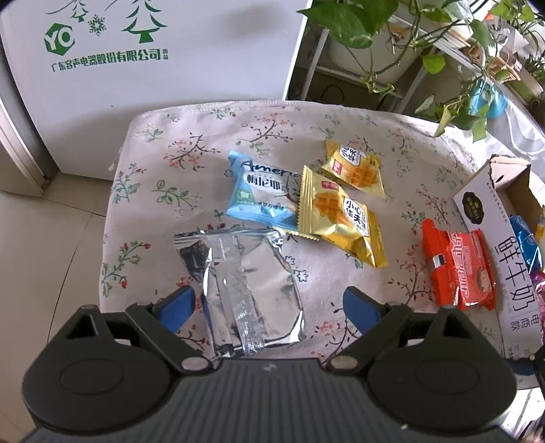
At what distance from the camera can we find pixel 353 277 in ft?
0.635

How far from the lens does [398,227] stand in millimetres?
230

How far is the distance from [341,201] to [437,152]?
0.874 ft

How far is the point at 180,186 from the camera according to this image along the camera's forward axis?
0.212 m

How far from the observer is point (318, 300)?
0.590 feet

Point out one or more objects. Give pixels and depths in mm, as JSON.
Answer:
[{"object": "pale blue packet", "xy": [259, 194], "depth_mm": 176}, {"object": "silver foil packet", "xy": [245, 283], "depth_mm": 147}, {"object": "white appliance", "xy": [170, 68], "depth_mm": 257}, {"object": "floral cloth", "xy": [164, 191], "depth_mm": 206}]

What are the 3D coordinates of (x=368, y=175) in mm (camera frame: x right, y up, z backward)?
(99, 54, -237)

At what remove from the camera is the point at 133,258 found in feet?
0.566

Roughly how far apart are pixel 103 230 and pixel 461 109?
0.737 m

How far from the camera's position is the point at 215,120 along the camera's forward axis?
0.266 meters

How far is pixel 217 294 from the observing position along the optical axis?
14.3 centimetres

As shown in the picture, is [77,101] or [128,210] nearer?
[128,210]

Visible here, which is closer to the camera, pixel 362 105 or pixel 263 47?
pixel 263 47

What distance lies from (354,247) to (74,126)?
1.636 ft

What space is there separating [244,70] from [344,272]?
25.2cm

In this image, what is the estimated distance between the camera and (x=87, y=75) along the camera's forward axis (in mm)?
249

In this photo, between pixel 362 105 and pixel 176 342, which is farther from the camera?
pixel 362 105

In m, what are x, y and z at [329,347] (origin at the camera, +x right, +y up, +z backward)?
(0.043, -0.084, -0.164)
